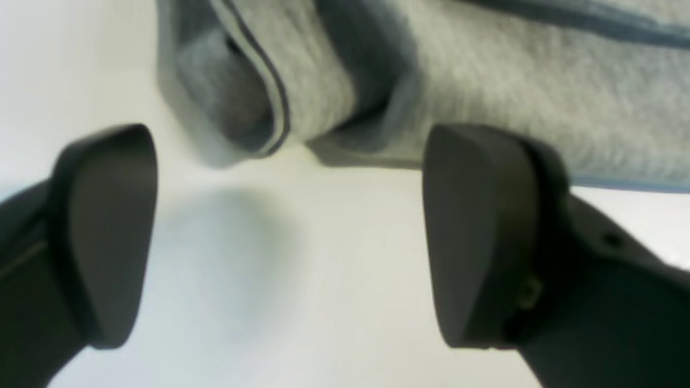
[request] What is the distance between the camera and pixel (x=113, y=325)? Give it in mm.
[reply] 87 millimetres
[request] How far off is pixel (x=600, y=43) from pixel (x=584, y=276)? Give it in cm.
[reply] 12.4 centimetres
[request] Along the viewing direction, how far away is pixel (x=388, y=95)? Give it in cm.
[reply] 15.6 centimetres
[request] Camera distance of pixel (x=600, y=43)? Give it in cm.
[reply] 17.3 centimetres
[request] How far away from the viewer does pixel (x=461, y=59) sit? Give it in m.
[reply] 0.152 metres
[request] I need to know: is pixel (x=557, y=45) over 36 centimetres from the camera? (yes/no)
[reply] No
